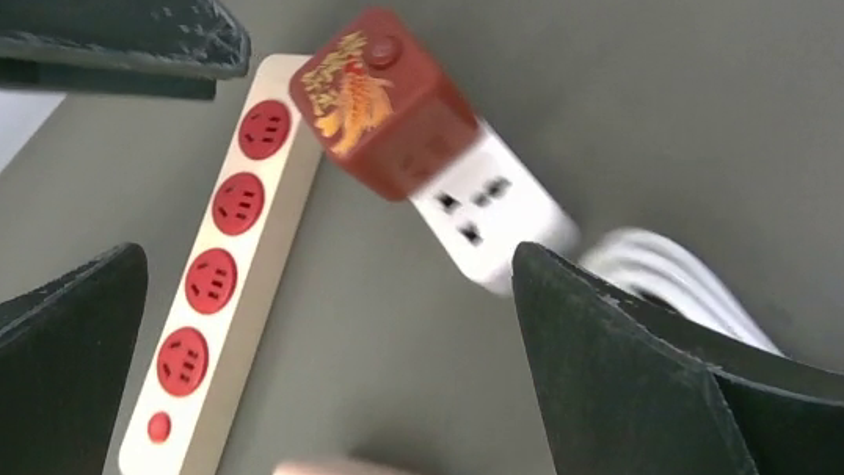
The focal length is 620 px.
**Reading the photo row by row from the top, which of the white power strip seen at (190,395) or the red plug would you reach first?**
the red plug

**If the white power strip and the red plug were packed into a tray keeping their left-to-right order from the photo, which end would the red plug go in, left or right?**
right

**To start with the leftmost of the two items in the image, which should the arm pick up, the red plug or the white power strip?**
the white power strip

